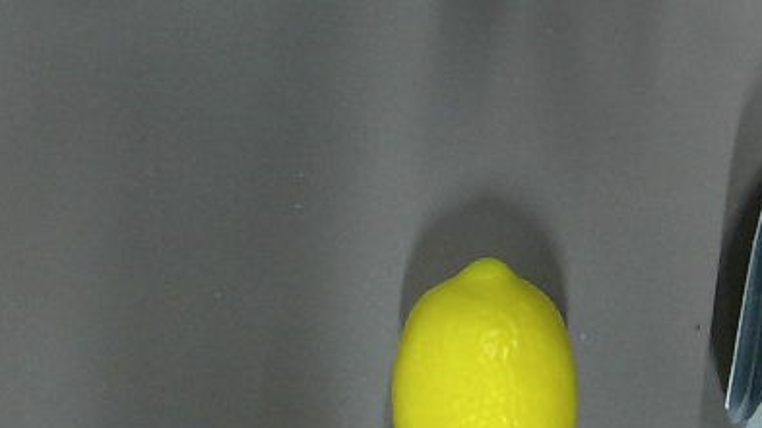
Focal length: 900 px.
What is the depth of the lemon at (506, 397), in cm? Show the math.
True size ~ 6.2 cm
Opposite edges: (392, 397), (576, 397)
Apparent size = 576 - 392 = 184 px
Depth = focal length * true size / apparent size = 900 * 6.2 / 184 = 30.3 cm
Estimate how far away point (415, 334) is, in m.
0.30
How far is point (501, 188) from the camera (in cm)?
35.1
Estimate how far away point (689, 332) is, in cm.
35.5
